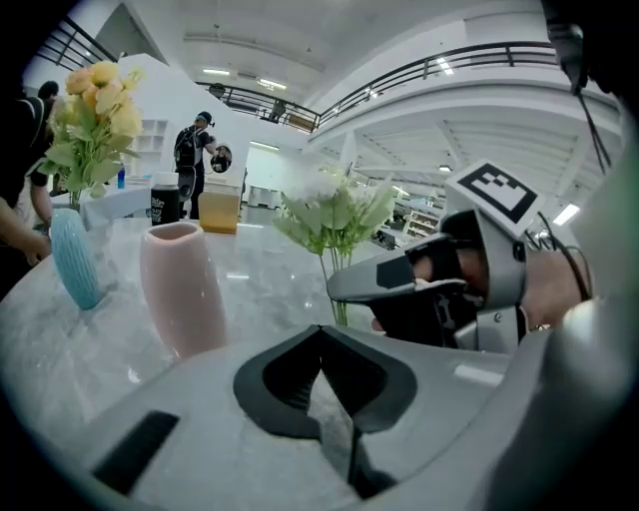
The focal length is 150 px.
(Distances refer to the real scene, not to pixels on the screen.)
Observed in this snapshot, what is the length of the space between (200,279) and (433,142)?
3.554 m

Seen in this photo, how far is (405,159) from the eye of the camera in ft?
10.877

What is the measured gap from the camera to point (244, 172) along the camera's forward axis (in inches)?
107.78

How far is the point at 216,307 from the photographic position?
0.305ft

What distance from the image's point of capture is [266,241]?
1.434ft

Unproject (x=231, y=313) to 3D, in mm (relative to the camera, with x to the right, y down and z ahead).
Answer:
(-115, 80, 170)

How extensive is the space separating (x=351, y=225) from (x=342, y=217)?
0.043 feet

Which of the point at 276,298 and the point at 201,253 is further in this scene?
the point at 276,298

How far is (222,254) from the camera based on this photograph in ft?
0.973

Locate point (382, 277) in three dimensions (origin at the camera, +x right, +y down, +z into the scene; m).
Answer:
(0.043, 0.018, 0.098)

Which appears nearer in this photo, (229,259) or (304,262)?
(229,259)

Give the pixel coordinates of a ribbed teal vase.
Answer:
(75, 257)

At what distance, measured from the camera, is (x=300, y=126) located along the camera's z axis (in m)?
3.933

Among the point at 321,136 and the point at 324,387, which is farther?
the point at 321,136

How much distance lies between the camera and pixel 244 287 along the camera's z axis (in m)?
0.223

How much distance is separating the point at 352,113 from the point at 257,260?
3427 millimetres

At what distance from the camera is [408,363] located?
5.2cm

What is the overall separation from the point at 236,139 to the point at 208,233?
11.058 ft
